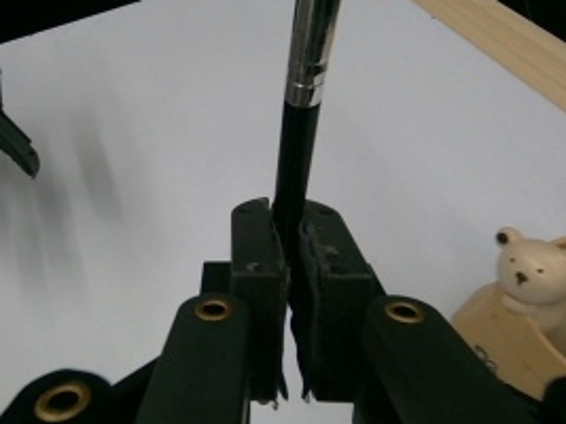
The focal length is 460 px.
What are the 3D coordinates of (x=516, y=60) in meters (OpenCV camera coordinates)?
(0.216, -0.142, 0.449)

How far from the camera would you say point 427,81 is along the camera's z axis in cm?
40.3

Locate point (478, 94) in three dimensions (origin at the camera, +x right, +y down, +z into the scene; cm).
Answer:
(15.8, -9.6, 39.2)

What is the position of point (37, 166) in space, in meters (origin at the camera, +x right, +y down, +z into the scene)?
(-0.154, -0.029, 0.272)

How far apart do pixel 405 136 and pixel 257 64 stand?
6.08 inches

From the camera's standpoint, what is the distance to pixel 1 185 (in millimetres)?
351

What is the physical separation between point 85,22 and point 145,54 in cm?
10.4

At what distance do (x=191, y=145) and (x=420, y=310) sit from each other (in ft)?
1.041

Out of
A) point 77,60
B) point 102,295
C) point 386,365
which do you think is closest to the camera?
point 386,365

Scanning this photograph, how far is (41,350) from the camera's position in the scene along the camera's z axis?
0.892ft

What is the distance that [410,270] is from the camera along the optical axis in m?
0.298

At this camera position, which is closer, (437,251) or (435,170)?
(437,251)

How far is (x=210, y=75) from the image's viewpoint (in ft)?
1.376

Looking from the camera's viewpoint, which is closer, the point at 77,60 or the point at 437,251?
the point at 437,251

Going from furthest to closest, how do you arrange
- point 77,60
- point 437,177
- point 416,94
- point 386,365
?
point 77,60 > point 416,94 > point 437,177 > point 386,365

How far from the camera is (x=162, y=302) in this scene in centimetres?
28.9

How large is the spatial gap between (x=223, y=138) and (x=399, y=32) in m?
0.206

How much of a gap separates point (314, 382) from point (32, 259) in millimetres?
293

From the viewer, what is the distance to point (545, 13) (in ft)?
4.206

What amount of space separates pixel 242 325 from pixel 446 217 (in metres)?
0.278

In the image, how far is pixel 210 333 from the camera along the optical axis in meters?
0.066

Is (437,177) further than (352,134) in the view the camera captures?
No

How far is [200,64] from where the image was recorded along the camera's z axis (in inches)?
16.93
